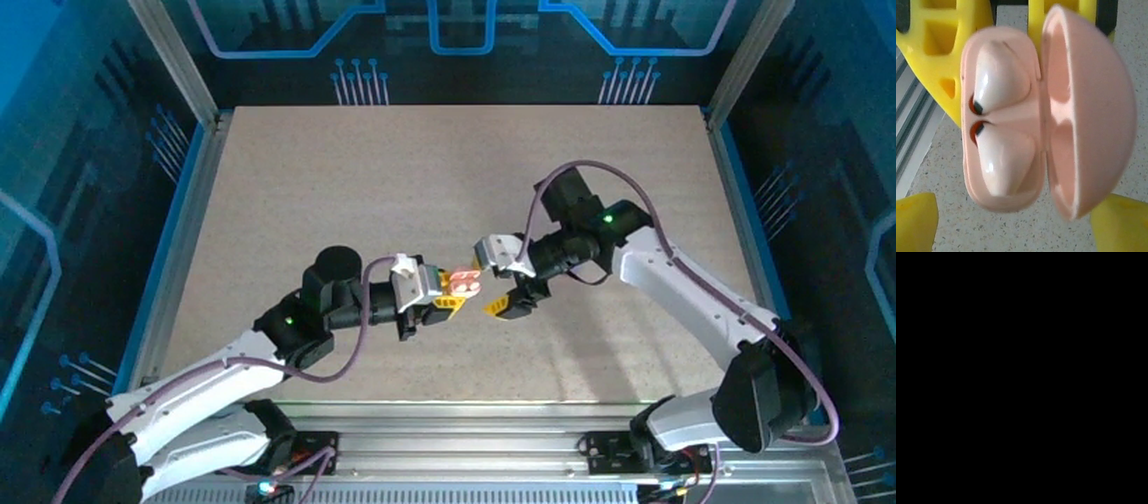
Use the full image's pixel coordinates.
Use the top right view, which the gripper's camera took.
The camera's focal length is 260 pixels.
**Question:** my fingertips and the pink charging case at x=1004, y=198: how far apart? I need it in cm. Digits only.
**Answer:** 3.5

